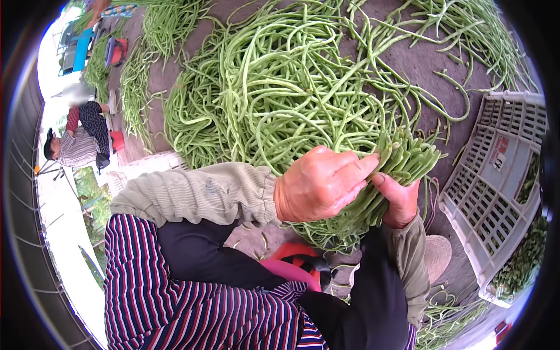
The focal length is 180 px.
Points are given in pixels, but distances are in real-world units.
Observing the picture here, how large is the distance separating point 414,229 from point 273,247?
56.4 centimetres

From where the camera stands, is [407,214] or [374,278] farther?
[374,278]

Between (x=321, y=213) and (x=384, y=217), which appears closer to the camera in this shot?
(x=321, y=213)

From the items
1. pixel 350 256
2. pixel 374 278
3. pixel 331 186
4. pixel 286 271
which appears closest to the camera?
pixel 331 186

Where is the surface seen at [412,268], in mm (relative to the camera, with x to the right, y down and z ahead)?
(213, 151, 203)

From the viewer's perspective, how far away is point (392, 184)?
181 mm

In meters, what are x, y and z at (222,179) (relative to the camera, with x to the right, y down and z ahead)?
(-0.072, 0.004, 0.212)

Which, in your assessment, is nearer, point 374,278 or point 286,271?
point 374,278

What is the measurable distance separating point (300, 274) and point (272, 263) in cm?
9.1

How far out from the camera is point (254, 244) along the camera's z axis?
716mm

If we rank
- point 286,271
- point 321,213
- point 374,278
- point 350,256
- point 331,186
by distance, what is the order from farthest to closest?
point 350,256 → point 286,271 → point 374,278 → point 321,213 → point 331,186

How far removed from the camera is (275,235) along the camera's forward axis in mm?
643

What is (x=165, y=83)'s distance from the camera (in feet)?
1.98

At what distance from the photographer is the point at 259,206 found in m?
0.18

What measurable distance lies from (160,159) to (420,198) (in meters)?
0.89

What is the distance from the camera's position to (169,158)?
58.9cm

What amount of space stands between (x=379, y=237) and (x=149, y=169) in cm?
69.5

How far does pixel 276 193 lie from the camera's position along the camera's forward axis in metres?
0.20

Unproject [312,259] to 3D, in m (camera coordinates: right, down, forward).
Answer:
(0.098, 0.258, 0.508)

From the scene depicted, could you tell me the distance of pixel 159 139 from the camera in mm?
752

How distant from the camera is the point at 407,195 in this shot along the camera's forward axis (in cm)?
18.2

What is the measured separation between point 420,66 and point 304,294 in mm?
637

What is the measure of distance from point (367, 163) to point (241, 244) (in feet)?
2.37
